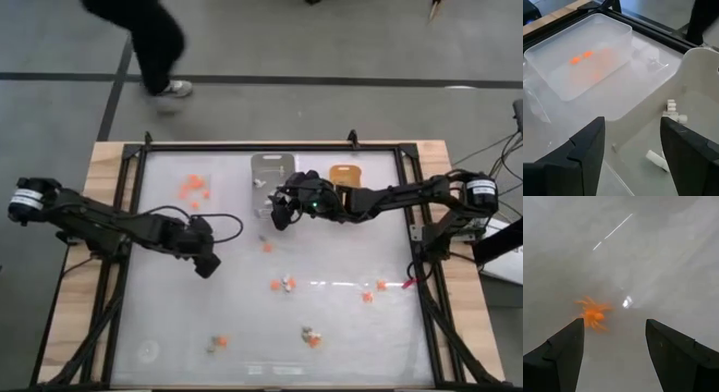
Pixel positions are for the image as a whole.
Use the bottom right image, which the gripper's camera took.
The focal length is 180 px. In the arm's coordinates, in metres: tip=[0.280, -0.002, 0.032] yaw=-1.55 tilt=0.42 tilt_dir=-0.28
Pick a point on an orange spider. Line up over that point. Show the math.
Orange spider: at (594, 313)
Spot straight below the gripper: (606, 320)
Offset right in the image ~ -0.010 m
Offset up in the image ~ 0.006 m
Image right, in the arm's axes = (cos(yaw), sin(yaw)) = (cos(-1.55), sin(-1.55)) = (0.021, -1.000)
Image up, in the arm's axes = (-sin(yaw), cos(yaw)) = (1.000, 0.021)
Move = offset right * image right + offset up * image up = -0.010 * (0.021, -1.000) + 0.006 * (1.000, 0.021) = (0.006, 0.010) m
Target = tip + move = (0.280, -0.002) + (0.006, 0.010) = (0.286, 0.008) m
Length of the move = sqrt(0.006**2 + 0.010**2) = 0.012 m
Lined up to begin with (within 0.02 m)? 0.012 < 0.02, so yes
